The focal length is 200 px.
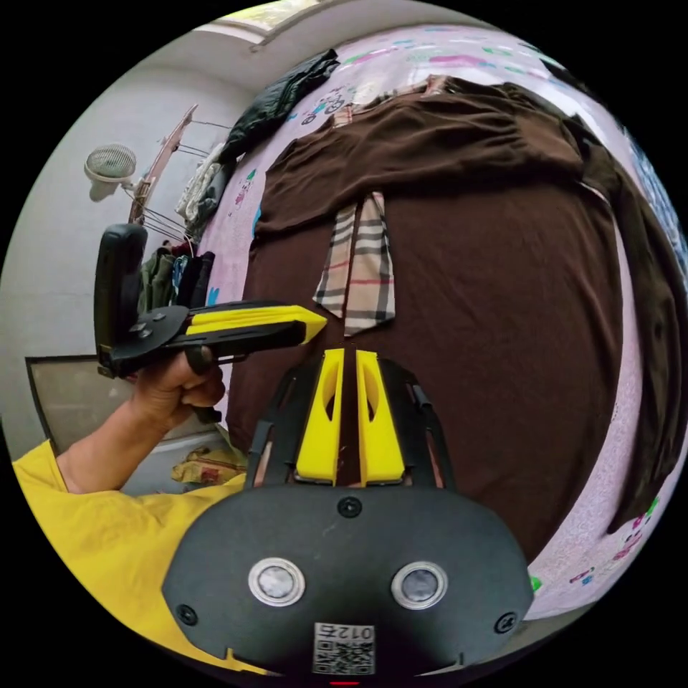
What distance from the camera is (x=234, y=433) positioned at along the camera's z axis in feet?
1.241

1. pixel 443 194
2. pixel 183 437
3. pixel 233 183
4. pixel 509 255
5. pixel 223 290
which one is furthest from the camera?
pixel 183 437

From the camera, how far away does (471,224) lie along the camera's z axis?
143mm

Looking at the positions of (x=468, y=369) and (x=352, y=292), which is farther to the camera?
(x=352, y=292)

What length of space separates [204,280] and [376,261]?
0.625m

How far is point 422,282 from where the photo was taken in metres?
0.174

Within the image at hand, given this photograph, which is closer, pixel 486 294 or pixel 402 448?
pixel 402 448

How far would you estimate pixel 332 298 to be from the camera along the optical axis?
222mm

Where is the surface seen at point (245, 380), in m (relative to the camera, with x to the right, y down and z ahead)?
(-0.195, 0.060, 0.360)

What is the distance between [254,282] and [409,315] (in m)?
0.307

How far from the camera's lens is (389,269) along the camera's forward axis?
0.613 ft

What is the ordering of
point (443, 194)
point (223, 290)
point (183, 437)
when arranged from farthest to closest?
point (183, 437) > point (223, 290) > point (443, 194)

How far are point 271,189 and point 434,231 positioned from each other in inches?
14.38

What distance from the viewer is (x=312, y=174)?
0.269m

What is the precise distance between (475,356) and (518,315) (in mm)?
51

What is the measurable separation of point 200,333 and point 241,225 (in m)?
0.467

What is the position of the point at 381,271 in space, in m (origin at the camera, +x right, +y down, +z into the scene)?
(0.036, -0.078, 0.189)

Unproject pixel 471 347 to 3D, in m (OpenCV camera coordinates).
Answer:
(0.106, -0.002, 0.149)

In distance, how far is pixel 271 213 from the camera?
0.322m

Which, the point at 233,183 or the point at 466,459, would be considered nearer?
the point at 466,459

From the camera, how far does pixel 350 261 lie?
0.694 ft

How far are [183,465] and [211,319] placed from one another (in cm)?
235.7

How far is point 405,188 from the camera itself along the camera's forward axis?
0.564 ft
